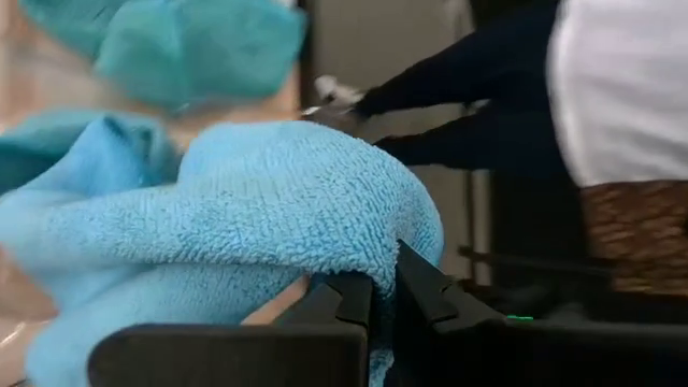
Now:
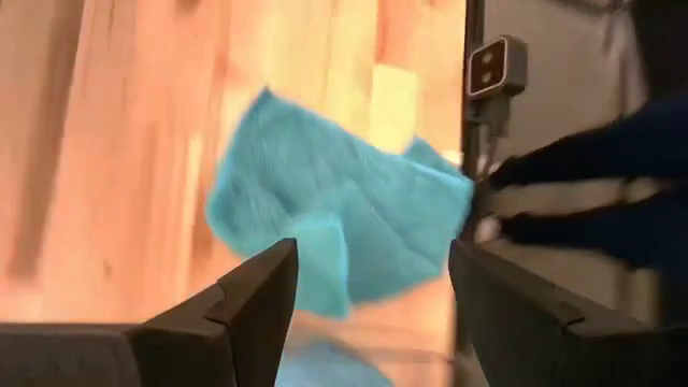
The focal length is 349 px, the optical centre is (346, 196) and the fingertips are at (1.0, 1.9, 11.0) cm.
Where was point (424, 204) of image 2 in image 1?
[258, 33]
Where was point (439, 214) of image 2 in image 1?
[273, 42]
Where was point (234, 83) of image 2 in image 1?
out of view
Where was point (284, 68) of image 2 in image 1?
out of view
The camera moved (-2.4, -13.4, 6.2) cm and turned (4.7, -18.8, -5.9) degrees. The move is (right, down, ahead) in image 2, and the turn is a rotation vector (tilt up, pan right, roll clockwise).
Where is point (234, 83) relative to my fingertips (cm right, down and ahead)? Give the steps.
Same point in image 1: out of view, so can't triangulate
Depth ≈ 28.0 cm
Right of the camera = (x - centre x) × depth / focal length = (234 - 346) × 28.0 / 349 = -9.0 cm
Down from the camera = (y - centre y) × depth / focal length = (83 - 196) × 28.0 / 349 = -9.1 cm
Offset = (right, down, depth) - fingertips = (-9.0, -9.1, 28.0) - (1.0, 1.9, 11.0) = (-10.0, -11.0, 17.0) cm
Between the fingers? no
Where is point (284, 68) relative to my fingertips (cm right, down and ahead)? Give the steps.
Same point in image 1: out of view, so can't triangulate
Depth ≈ 29.4 cm
Right of the camera = (x - centre x) × depth / focal length = (284 - 346) × 29.4 / 349 = -5.2 cm
Down from the camera = (y - centre y) × depth / focal length = (68 - 196) × 29.4 / 349 = -10.8 cm
Offset = (right, down, depth) - fingertips = (-5.2, -10.8, 29.4) - (1.0, 1.9, 11.0) = (-6.2, -12.7, 18.4) cm
Between the fingers? no
